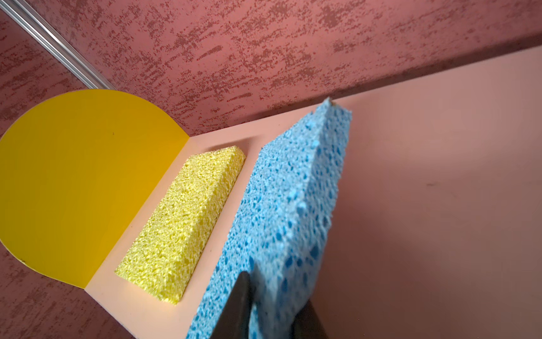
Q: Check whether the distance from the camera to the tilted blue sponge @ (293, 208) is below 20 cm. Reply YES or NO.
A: YES.
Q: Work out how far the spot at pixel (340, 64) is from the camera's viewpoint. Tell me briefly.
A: 29.3 cm from the camera.
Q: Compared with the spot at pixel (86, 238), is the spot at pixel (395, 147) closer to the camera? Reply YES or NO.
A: YES.
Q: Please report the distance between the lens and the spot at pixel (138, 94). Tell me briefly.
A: Looks like 51.1 cm.
